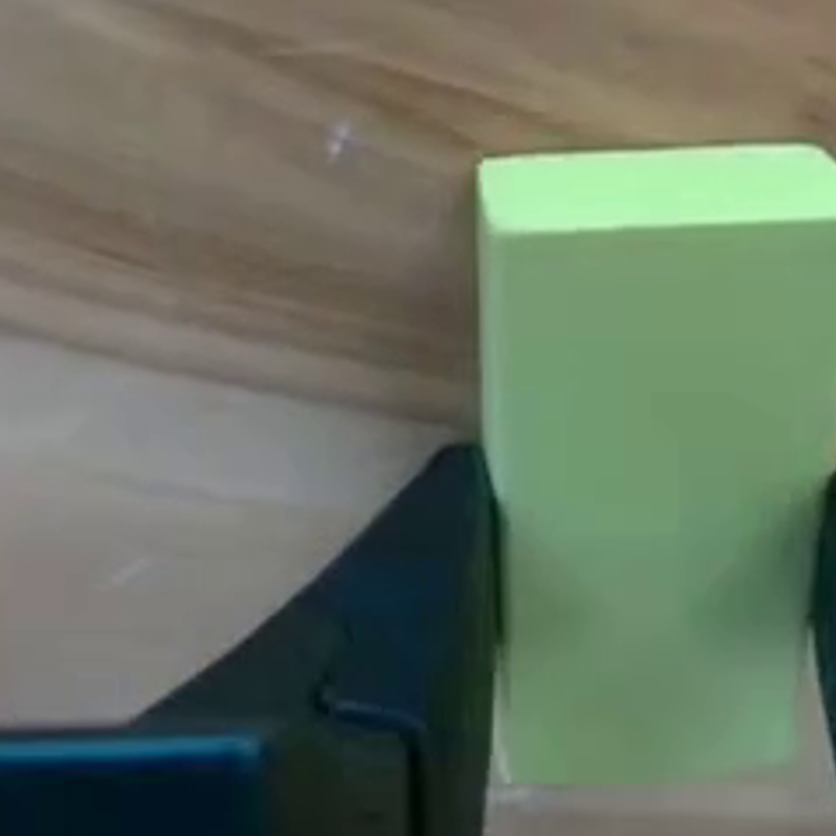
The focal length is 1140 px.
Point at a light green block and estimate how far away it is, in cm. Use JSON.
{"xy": [669, 257], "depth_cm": 8.3}
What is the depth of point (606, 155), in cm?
9.0
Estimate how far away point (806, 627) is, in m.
0.10
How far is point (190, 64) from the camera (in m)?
0.08
